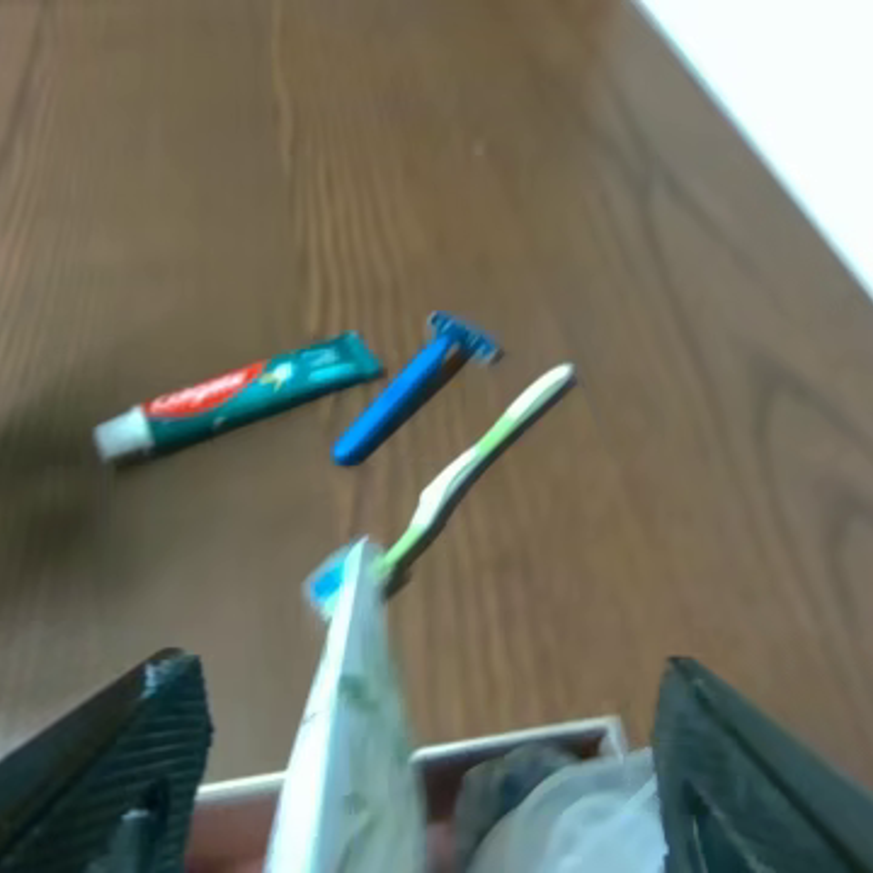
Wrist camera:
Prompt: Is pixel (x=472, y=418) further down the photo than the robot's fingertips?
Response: No.

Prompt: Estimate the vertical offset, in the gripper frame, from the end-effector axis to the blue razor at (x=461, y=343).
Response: In the tool frame, the vertical correction needed to align with the blue razor at (x=461, y=343) is 6 cm down.

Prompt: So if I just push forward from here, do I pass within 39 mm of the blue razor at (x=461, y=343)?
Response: No

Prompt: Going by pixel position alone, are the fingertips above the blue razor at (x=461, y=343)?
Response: No.

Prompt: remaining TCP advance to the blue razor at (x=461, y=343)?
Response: The fingertips would come level with the blue razor at (x=461, y=343) after a forward move of 35 cm.

